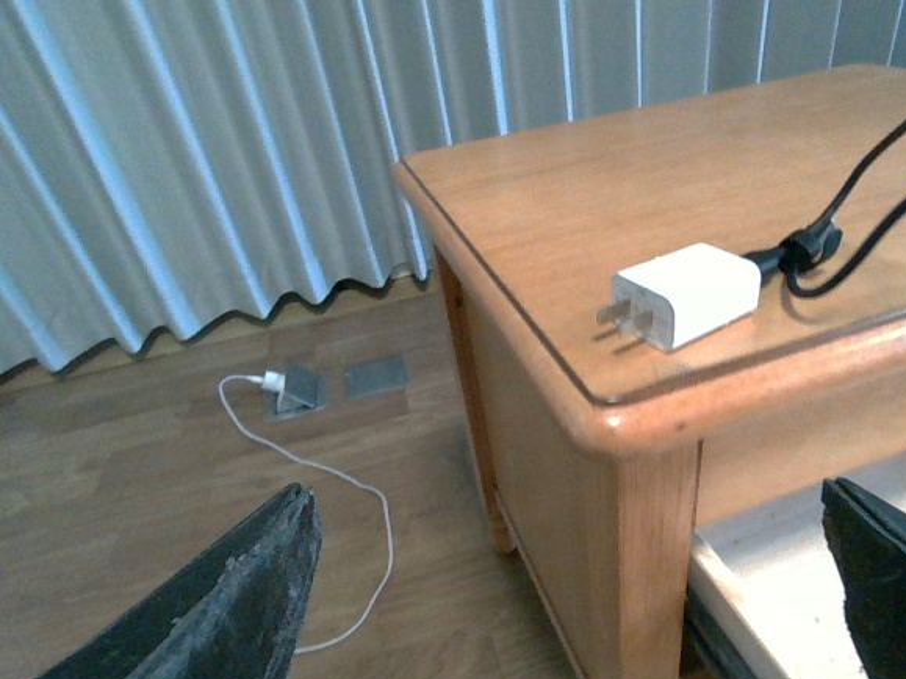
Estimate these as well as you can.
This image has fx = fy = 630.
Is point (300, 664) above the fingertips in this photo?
no
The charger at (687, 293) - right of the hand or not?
yes
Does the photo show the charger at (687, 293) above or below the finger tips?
above
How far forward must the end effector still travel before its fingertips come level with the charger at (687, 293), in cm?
14.2cm
